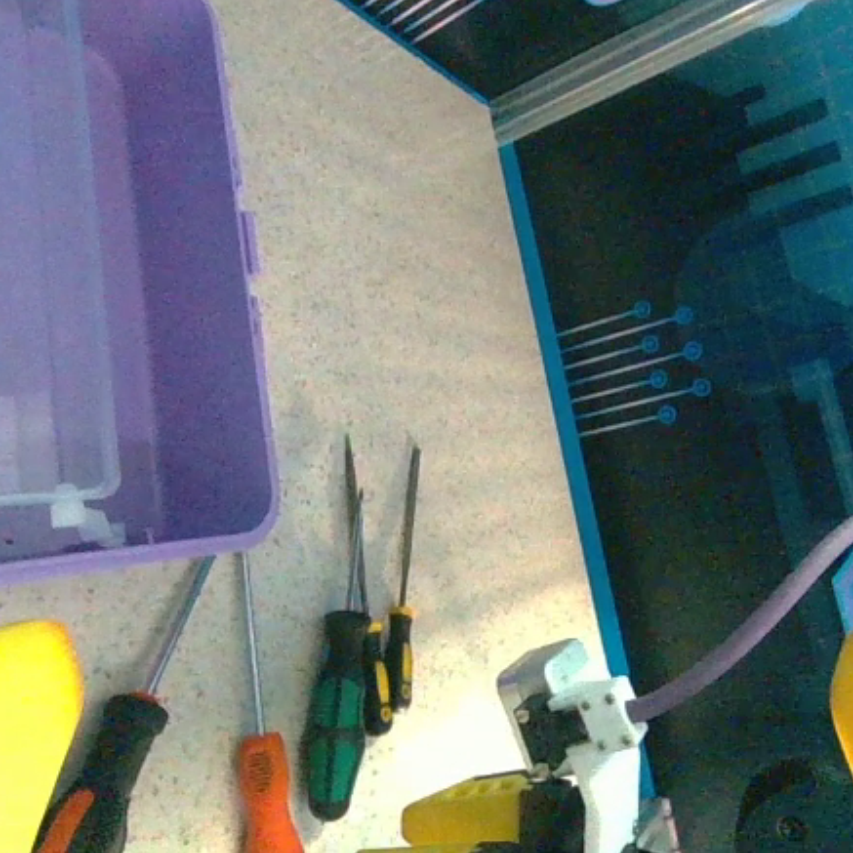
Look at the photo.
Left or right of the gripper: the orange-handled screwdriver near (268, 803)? Left.
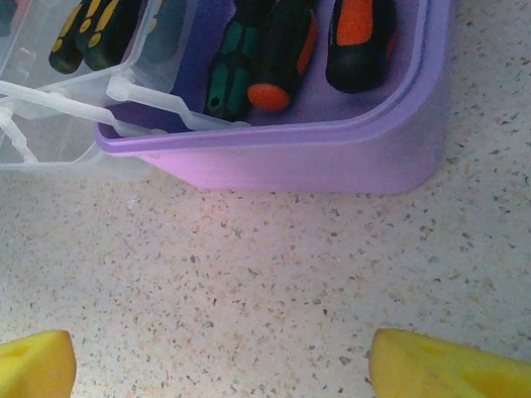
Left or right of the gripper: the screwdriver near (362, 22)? Right.
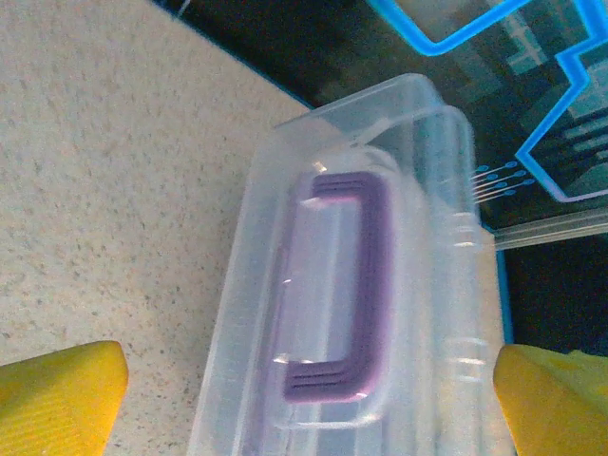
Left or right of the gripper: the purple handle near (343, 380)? Right.
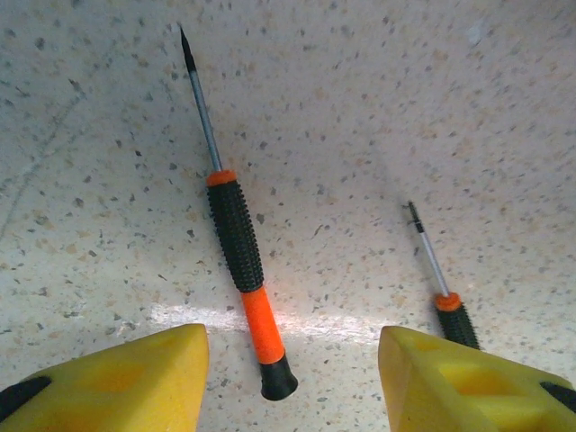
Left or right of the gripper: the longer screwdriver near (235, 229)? Left.
